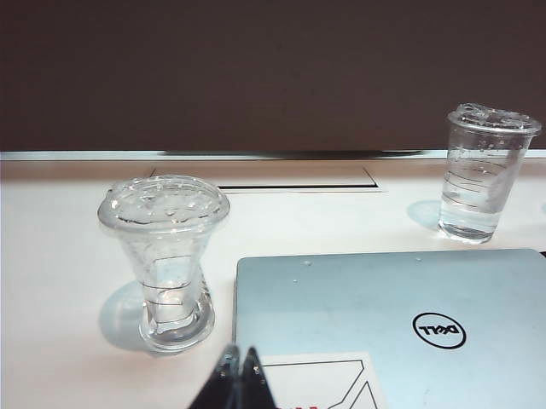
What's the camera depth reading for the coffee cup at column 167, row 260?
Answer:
Approximately 26.8 centimetres
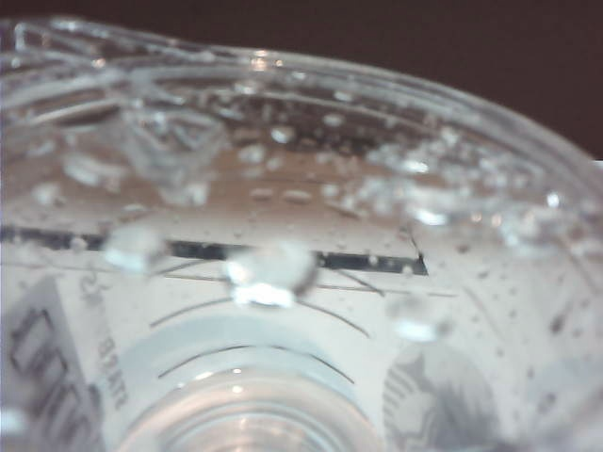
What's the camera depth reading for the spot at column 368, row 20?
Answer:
Approximately 29.6 centimetres
